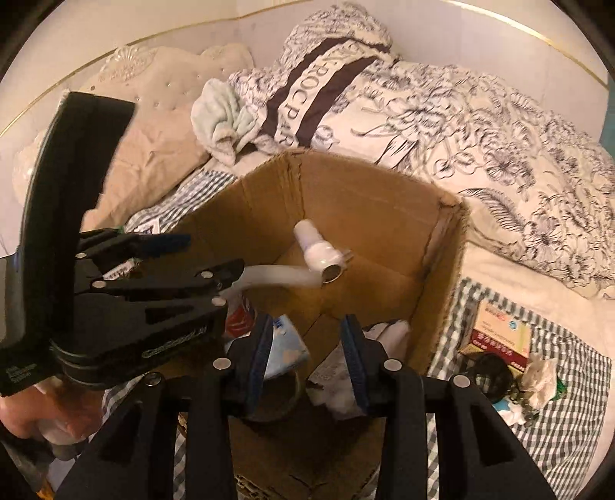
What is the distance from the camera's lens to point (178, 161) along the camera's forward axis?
50.9 centimetres

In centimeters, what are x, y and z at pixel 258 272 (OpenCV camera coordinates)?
(-4.5, 1.3, 21.5)

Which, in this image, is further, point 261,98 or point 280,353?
point 261,98

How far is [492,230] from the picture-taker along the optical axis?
29.5cm

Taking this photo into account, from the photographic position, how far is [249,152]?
0.612 m

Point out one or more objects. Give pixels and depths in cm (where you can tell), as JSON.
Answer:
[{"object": "blue tissue pack", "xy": [287, 345], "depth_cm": 21.3}, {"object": "white plastic fitting", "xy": [319, 253], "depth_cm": 29.9}, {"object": "duvet", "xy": [481, 134], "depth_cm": 27.7}, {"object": "crumpled white packet", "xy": [330, 377]}, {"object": "white hose", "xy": [276, 275]}, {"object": "open cardboard box", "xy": [368, 169], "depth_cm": 23.6}]

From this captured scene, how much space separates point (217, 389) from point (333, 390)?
3.76 inches

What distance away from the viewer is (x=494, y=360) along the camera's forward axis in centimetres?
18.7

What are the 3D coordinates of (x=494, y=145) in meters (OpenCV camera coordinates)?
(0.310, -0.187, 0.267)

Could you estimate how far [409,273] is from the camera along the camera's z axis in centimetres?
30.1

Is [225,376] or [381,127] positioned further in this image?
[381,127]

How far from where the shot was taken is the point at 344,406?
123 mm

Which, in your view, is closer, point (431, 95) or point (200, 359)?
point (200, 359)

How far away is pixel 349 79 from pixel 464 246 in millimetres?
361

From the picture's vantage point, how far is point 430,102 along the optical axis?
0.305m

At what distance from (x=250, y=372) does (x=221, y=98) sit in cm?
69.5

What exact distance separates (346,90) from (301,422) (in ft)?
1.609

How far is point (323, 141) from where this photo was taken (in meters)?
0.373
